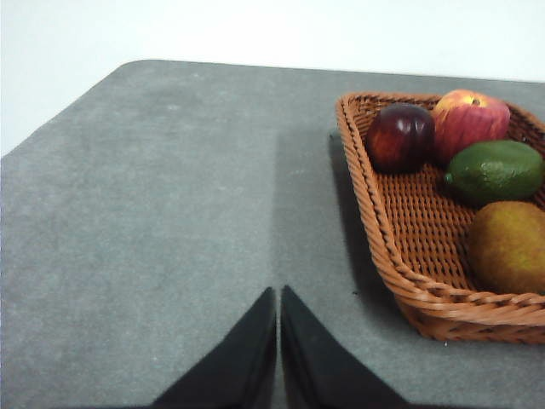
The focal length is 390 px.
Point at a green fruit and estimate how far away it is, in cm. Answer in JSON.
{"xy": [492, 170], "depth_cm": 30.9}
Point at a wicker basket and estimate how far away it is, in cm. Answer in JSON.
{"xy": [417, 226], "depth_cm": 31.2}
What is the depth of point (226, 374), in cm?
7.6
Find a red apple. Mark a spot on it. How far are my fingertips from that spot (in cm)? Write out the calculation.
Where the fingertips would meet: at (281, 297), depth ~ 12.3 cm
Red apple: at (468, 117), depth ~ 34.5 cm
Forward = object depth - fingertip depth = 34.5 - 12.3 = 22.2 cm
Right of the fingertips ~ 16.8 cm
Down from the fingertips ~ -10.8 cm
Straight-line distance = sqrt(forward**2 + right**2 + down**2) = sqrt(22.2**2 + 16.8**2 + (-10.8)**2) = 29.9 cm
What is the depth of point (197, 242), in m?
0.299
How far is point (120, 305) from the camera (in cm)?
24.5
